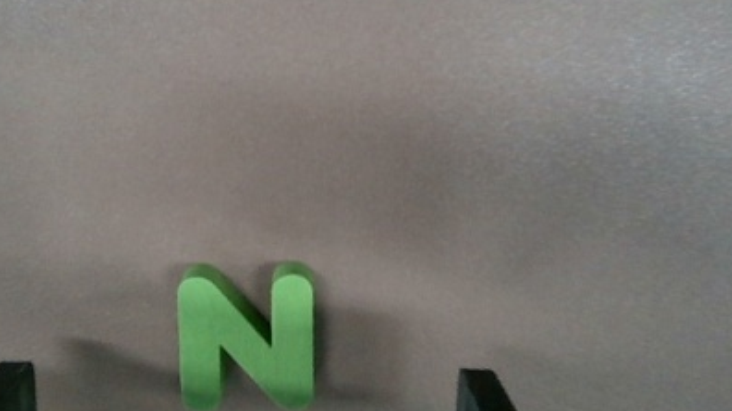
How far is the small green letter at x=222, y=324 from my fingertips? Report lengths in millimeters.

22 millimeters

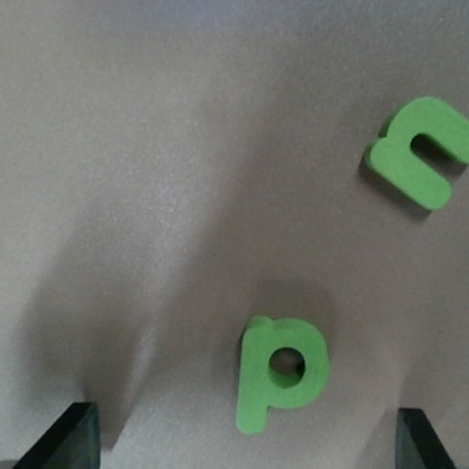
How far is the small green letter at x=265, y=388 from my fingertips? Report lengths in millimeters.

33 millimeters

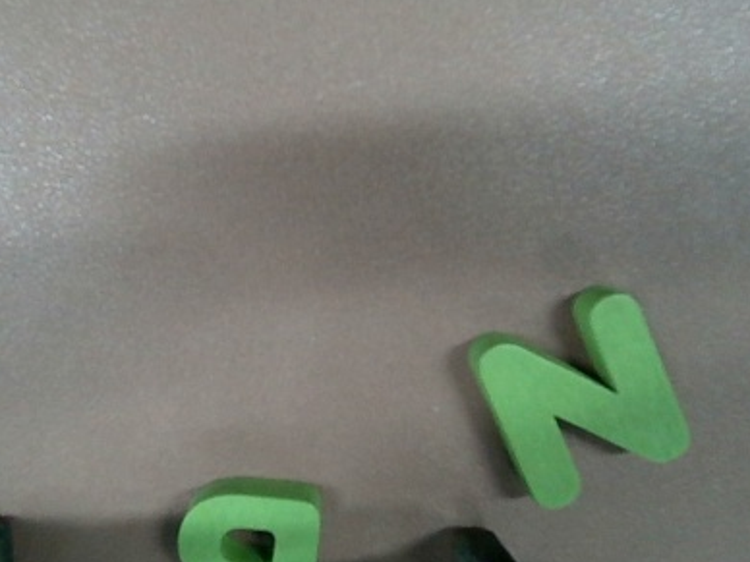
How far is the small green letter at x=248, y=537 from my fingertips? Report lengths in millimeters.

29 millimeters

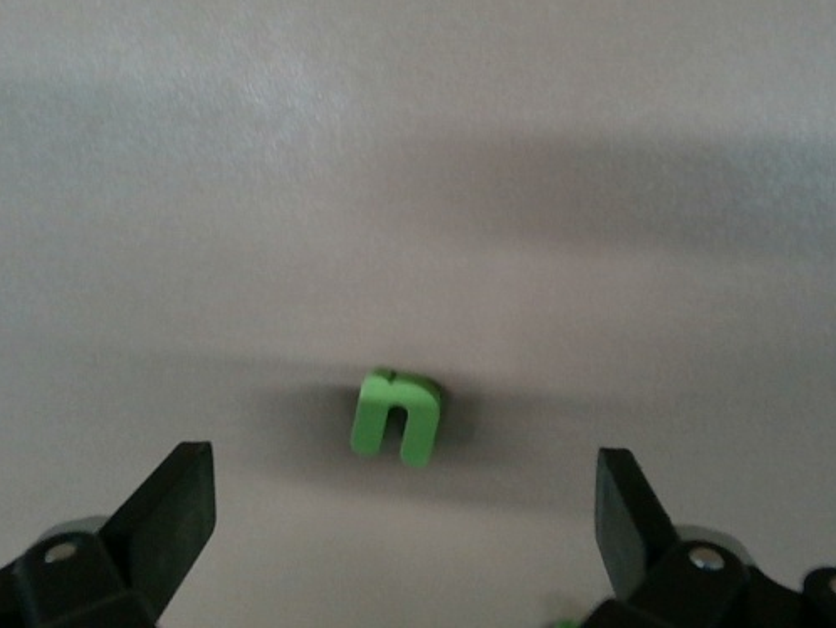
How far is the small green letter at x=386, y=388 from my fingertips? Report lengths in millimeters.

27 millimeters

